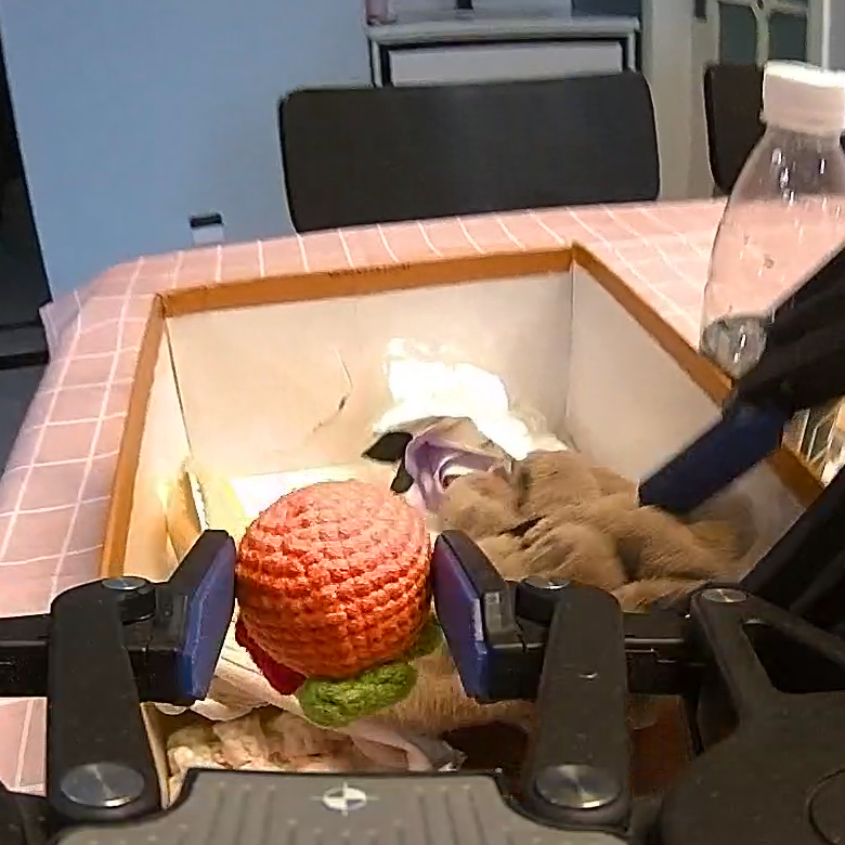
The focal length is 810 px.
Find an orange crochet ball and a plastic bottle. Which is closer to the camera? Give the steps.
Orange crochet ball: at (336, 560), depth ~ 14.1 cm
Plastic bottle: at (793, 212), depth ~ 23.8 cm
Compare the depths: 14.1 < 23.8
Closer to the camera: orange crochet ball
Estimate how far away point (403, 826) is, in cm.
5.4
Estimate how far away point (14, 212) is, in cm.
349.2
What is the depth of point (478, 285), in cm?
38.8
